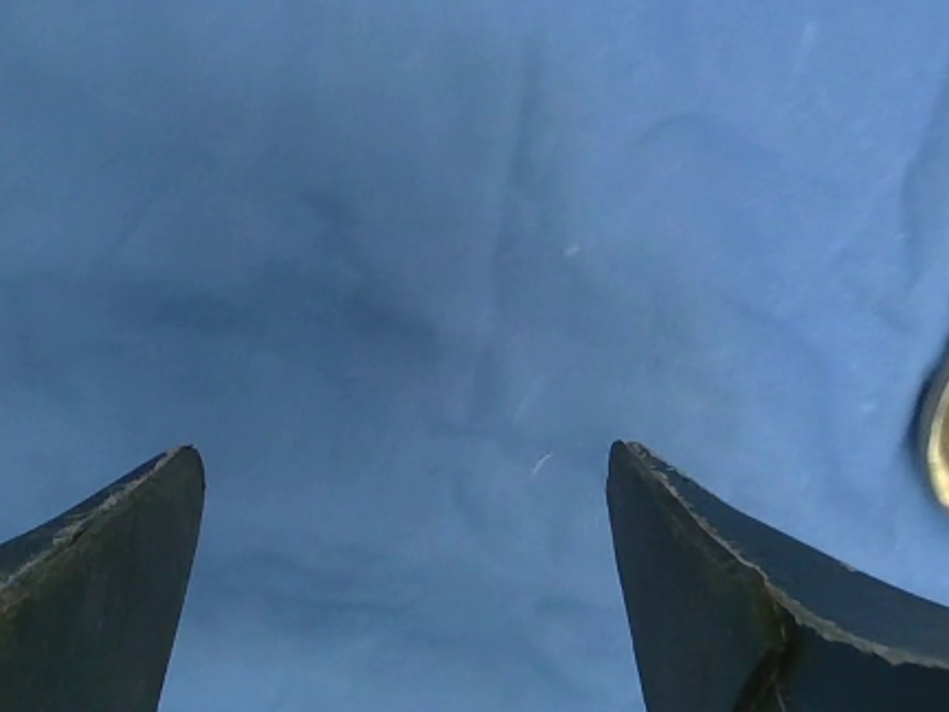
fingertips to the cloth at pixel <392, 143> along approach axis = 6.2cm
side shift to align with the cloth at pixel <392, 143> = 0.4cm left
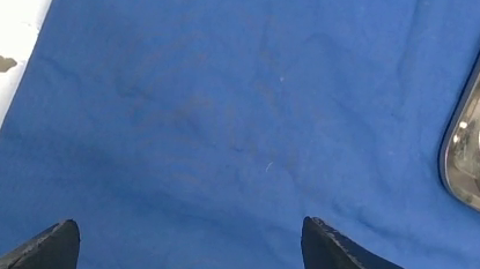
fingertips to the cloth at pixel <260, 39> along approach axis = 14.1cm
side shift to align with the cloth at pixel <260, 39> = 3.5cm right
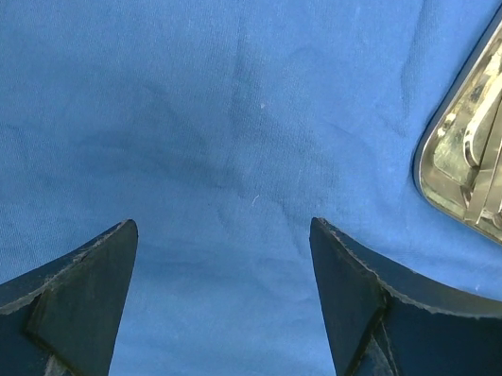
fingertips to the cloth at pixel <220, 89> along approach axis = 6.8cm
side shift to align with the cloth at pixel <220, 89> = 0.3cm left
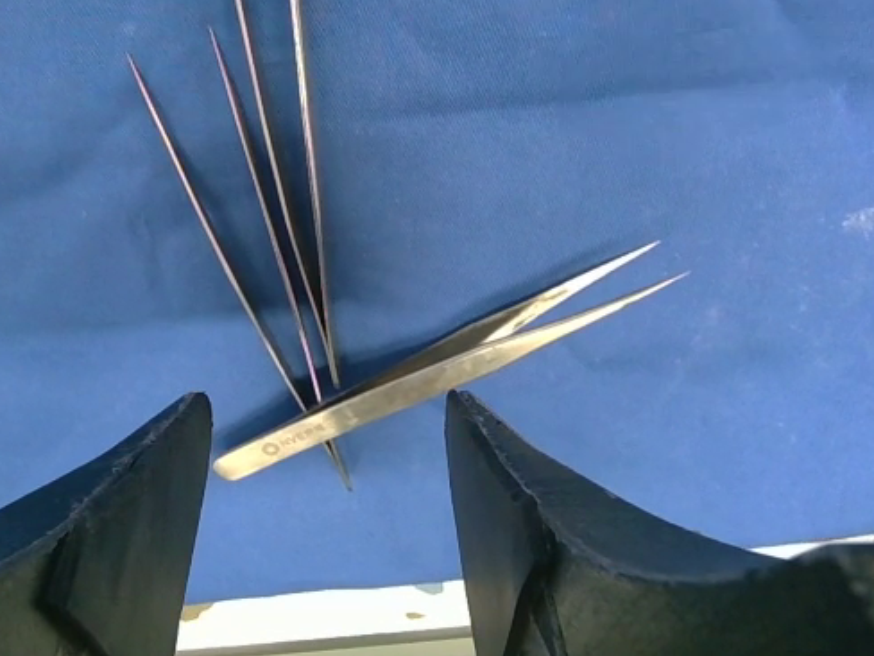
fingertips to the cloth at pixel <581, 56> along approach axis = 5.7cm
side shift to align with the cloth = 5.5cm right
